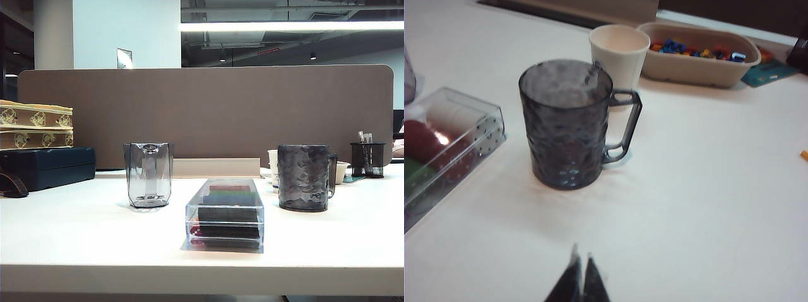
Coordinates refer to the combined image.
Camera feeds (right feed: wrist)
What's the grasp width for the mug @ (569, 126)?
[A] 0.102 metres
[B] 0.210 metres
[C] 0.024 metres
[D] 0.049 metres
A
